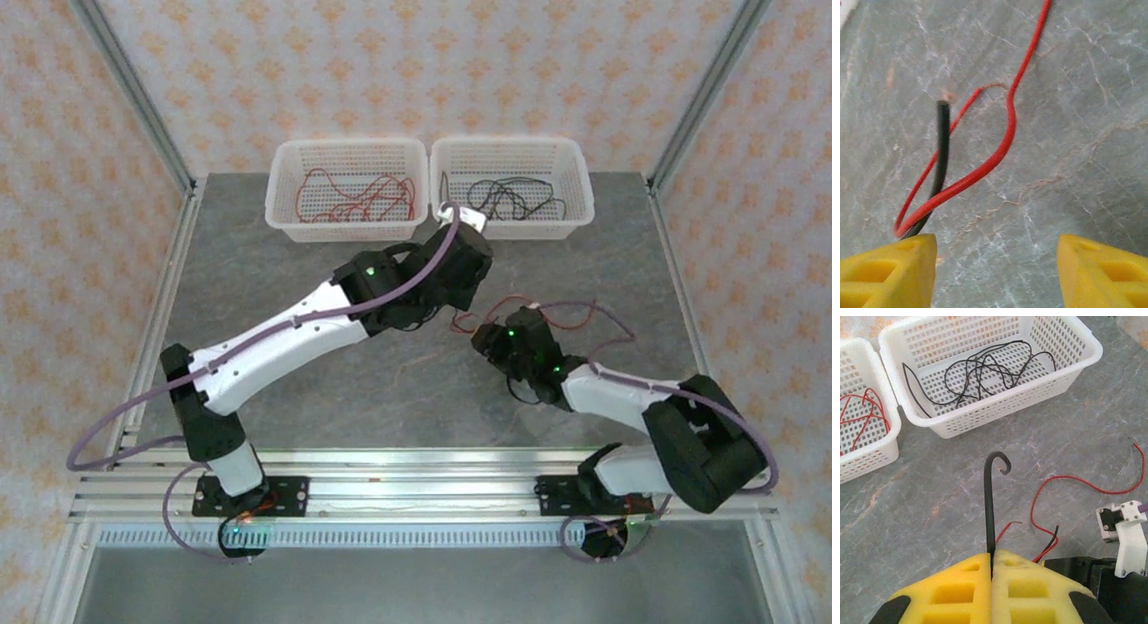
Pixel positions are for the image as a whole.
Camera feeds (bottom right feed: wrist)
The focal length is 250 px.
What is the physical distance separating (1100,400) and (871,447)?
431 mm

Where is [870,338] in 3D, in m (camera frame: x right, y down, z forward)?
(-0.240, -0.257, 0.488)

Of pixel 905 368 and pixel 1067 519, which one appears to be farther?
pixel 905 368

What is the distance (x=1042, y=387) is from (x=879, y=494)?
33.9cm

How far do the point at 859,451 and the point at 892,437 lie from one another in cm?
4.9

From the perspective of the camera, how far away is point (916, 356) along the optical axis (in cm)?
53.2

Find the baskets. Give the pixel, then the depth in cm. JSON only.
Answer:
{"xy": [998, 403], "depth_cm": 41.9}

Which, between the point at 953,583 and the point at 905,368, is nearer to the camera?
the point at 953,583

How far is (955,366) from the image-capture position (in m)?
0.560

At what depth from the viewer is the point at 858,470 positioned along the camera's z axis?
42.3 centimetres

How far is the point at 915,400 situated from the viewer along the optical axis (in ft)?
1.480

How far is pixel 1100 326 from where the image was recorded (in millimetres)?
611

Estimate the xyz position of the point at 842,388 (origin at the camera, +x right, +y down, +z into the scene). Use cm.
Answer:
(-31.4, -16.8, 51.7)

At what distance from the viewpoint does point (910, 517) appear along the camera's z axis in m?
0.418

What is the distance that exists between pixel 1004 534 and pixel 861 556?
22.8 centimetres

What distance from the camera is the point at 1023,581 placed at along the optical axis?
0.233 feet

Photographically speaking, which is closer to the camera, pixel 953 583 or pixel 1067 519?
pixel 953 583

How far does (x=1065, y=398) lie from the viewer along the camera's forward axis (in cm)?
51.5
